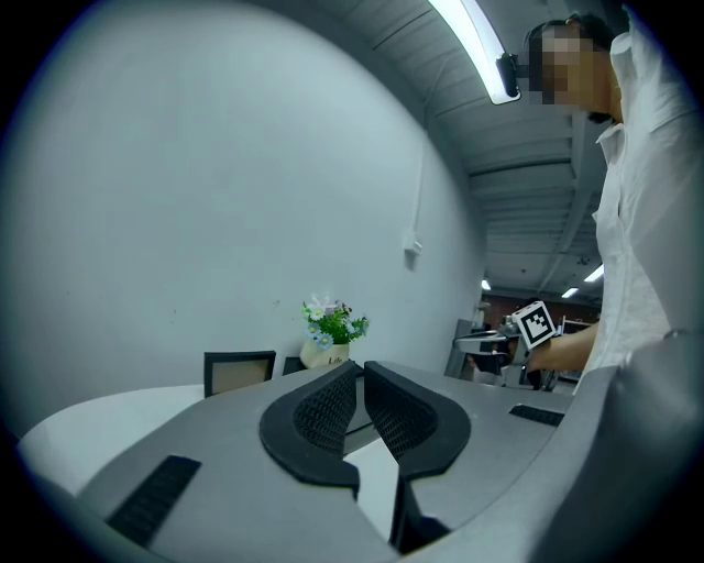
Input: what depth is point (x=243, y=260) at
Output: 35.7cm
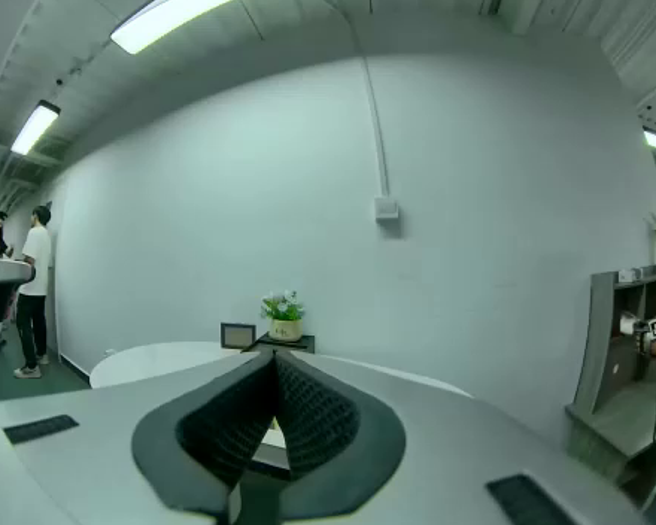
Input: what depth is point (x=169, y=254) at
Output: 106.0cm
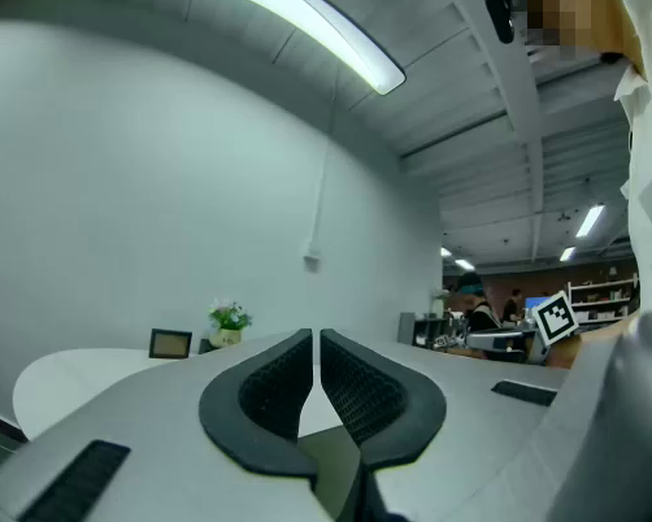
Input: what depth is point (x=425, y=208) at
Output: 209.9cm
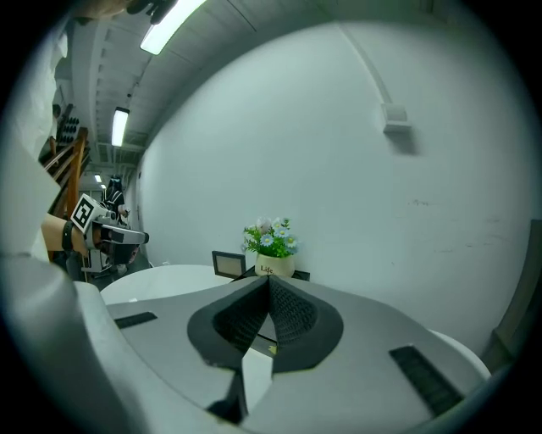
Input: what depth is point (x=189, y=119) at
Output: 80.9cm
